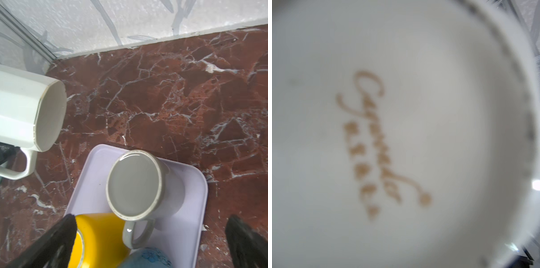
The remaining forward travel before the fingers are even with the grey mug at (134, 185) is 7 centimetres.
